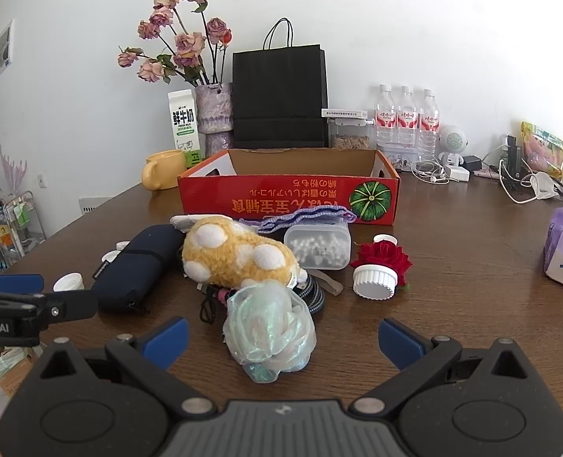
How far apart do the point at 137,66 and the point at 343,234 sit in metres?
1.061

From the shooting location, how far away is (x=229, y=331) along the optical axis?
0.596 feet

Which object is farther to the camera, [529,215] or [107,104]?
[107,104]

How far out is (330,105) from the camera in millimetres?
800

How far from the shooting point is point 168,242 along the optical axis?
0.318 m

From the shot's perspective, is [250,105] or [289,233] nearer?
[289,233]

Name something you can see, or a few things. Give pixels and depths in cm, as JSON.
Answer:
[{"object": "white lid", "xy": [374, 282], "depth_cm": 23.5}, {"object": "open red cardboard box", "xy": [287, 199], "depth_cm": 41.3}, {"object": "pale iridescent plastic bag", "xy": [269, 331], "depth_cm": 16.8}, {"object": "yellow plush toy", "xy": [237, 260], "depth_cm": 22.9}]

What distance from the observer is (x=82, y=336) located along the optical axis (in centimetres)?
22.4

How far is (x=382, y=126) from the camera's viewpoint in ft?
2.412

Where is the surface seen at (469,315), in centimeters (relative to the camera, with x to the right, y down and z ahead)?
(17.9, 7.9, 22.8)

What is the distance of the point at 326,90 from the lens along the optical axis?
724 millimetres

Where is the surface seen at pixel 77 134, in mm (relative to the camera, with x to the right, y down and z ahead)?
(-950, -462, 1082)

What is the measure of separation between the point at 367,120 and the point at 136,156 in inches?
34.40

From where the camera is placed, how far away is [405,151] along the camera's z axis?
0.678m

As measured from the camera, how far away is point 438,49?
0.635 m

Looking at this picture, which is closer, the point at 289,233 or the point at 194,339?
the point at 194,339

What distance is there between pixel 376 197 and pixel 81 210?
4.827 feet

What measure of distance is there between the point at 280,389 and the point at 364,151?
509 mm
